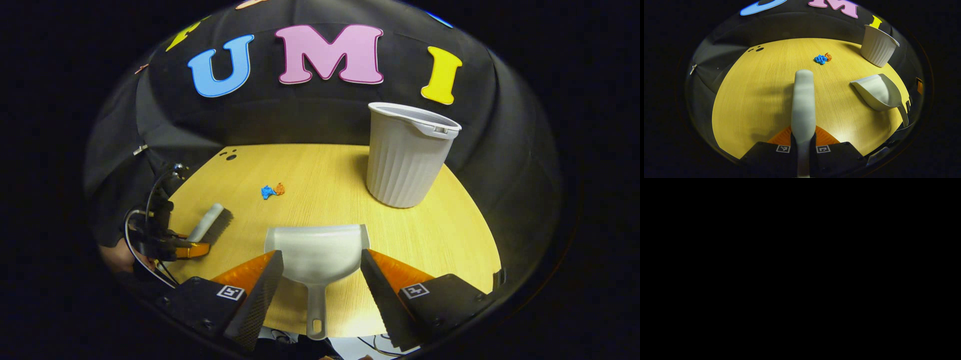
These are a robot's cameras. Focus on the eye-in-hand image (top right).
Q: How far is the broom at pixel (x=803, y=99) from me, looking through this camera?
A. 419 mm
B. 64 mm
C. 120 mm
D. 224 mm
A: C. 120 mm
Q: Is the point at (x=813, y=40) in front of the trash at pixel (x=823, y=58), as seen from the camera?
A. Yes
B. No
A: B. No
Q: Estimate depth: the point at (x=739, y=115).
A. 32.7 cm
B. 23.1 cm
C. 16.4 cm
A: C. 16.4 cm
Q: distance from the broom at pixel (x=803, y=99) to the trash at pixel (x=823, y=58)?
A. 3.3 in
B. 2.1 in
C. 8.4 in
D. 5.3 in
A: C. 8.4 in
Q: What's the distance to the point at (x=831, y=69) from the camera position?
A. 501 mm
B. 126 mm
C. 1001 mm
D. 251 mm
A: D. 251 mm
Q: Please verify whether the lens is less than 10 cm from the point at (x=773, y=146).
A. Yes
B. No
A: A. Yes
